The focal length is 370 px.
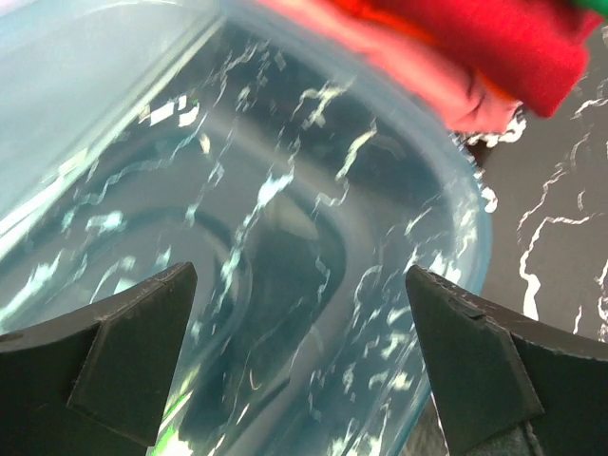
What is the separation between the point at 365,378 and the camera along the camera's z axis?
0.658 feet

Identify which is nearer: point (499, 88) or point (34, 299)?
point (34, 299)

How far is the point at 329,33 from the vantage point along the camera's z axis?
0.25m

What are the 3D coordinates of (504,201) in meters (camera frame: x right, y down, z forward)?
(0.139, -0.021, 0.257)

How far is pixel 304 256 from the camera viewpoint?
0.23 m

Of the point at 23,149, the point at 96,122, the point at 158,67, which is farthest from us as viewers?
the point at 158,67

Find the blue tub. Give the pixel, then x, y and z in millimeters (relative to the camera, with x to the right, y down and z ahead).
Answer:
(465, 238), at (105, 5, 242)

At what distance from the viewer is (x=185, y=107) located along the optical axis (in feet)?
0.86

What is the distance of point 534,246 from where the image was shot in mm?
244

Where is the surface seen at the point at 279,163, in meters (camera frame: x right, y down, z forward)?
(-0.017, -0.046, 0.252)

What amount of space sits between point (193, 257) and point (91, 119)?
120 mm

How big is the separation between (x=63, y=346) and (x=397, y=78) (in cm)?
24.8

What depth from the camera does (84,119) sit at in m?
0.24

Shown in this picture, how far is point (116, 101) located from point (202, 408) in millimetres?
205

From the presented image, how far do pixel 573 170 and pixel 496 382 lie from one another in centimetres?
25.9

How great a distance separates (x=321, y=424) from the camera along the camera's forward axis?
189 mm

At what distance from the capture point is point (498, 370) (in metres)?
0.08

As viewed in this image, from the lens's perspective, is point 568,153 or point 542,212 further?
point 568,153
